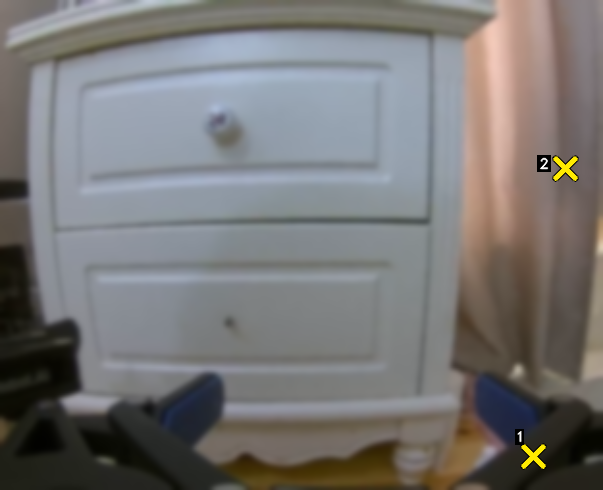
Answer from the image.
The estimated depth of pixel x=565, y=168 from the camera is 79.9 centimeters.
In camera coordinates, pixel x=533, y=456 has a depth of 5.9 centimeters.
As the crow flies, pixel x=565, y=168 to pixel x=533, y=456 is 95.3 centimeters.
